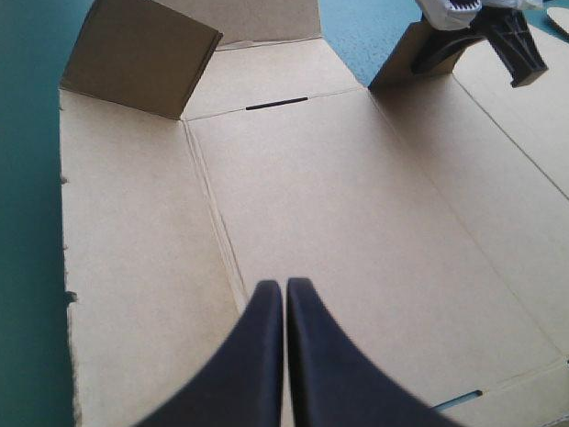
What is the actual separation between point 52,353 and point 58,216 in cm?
10.1

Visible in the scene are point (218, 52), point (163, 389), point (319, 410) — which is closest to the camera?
point (319, 410)

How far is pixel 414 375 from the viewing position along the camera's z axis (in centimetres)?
26.9

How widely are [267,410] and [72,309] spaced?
0.628ft

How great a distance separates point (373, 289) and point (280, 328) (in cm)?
21.5

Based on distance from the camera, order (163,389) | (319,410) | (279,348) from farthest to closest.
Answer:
(163,389) → (279,348) → (319,410)

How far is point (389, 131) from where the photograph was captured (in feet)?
1.29

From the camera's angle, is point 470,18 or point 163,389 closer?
point 163,389

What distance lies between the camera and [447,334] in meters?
0.28

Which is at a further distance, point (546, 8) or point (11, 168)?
point (546, 8)

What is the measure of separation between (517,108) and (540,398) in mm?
263

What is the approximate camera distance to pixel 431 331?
0.28 meters

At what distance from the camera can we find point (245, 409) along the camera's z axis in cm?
6.6

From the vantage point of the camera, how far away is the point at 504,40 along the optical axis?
330 millimetres

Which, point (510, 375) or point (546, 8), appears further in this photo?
point (546, 8)

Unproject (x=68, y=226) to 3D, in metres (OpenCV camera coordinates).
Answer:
(-0.121, 0.007, 0.255)

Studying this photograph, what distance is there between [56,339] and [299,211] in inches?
6.91

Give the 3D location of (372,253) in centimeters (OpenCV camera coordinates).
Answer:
(6.1, 2.8, 31.7)

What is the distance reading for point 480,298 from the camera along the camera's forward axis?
300 mm

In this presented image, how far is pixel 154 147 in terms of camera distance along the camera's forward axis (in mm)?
343

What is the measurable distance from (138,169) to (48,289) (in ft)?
0.31

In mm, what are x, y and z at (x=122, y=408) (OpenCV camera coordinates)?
(-73, 87, 209)

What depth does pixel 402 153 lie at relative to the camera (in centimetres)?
37.7
